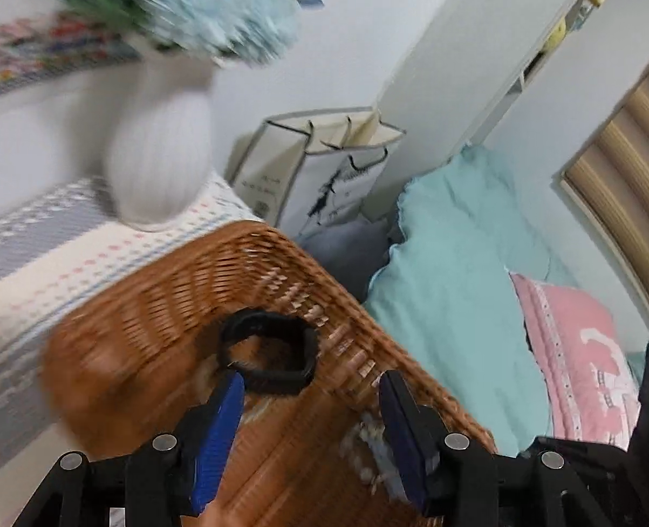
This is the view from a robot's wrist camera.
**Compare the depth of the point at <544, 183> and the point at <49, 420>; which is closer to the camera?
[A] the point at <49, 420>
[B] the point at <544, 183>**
A

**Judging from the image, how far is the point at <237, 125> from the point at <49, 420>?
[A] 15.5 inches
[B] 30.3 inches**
A

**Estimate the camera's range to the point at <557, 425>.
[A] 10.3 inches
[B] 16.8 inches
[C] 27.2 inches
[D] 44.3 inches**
B

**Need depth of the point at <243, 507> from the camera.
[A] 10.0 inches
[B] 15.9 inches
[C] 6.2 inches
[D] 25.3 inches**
C

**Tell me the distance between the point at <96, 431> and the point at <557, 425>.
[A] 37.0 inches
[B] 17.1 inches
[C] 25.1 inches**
C

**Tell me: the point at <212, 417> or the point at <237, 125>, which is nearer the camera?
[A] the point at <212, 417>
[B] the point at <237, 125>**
A

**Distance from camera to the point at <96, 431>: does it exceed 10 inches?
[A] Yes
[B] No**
B

